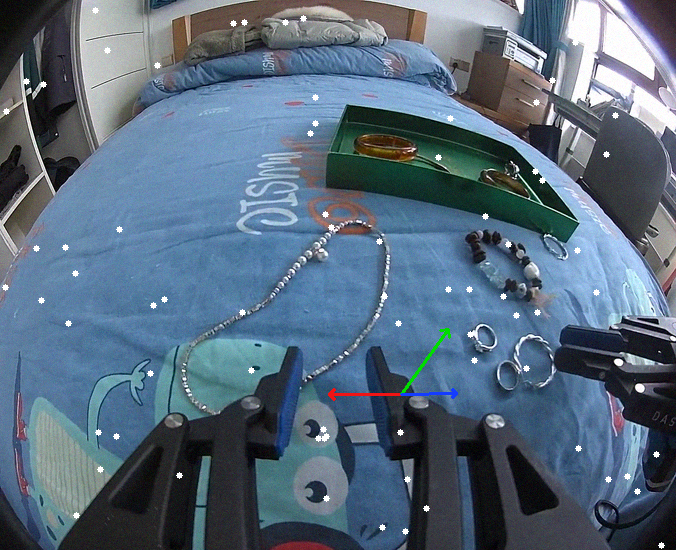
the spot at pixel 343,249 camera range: 181 mm
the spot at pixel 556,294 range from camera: 167 mm
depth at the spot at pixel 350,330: 148 mm
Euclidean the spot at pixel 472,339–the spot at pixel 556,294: 114 mm
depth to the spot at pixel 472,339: 145 mm
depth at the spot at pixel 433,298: 162 mm
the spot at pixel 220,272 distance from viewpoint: 165 mm
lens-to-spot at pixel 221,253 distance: 175 mm
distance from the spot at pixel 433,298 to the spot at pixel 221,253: 151 mm
